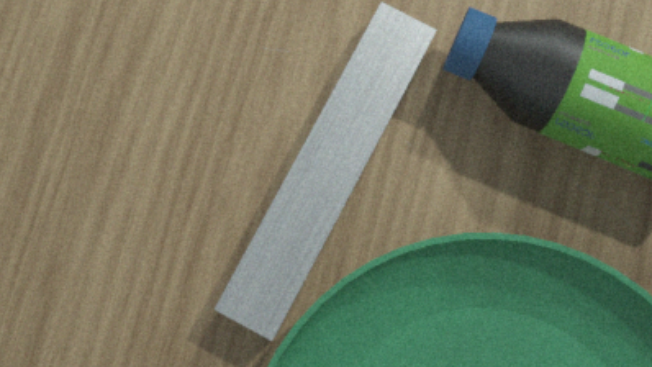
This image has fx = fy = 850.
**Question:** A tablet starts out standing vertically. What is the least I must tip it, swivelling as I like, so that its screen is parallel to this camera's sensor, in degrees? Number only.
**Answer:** 83

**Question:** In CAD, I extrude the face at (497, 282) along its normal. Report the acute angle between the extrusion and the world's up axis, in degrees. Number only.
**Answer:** 21

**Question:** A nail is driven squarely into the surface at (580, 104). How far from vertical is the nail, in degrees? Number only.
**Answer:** 33

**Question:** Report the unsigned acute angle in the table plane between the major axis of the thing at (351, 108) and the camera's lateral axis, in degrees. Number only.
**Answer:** 62

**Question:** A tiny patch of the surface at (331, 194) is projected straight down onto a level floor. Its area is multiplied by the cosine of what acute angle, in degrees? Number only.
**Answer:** 0

